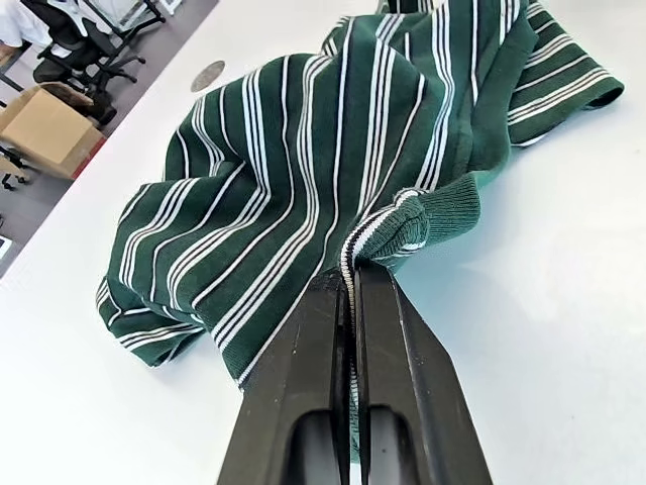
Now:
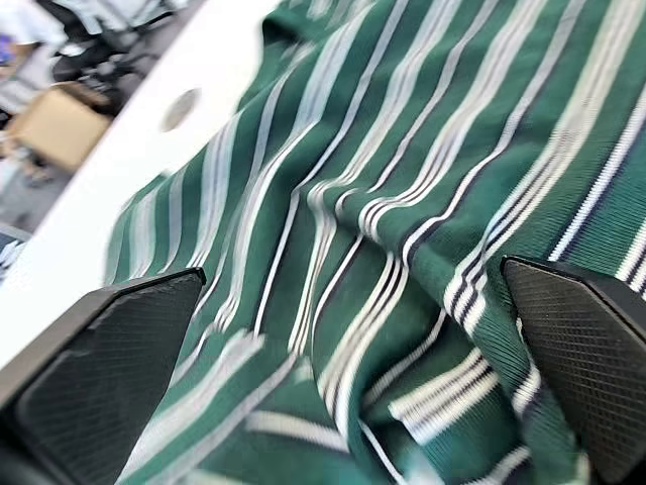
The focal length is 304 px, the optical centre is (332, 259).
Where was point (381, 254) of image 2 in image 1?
moved
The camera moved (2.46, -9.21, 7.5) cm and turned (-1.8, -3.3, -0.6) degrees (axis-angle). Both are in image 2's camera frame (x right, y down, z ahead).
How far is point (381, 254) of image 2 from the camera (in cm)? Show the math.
Match in image 1: it moved, so can't triangulate
Estimated depth ≈ 12.5 cm
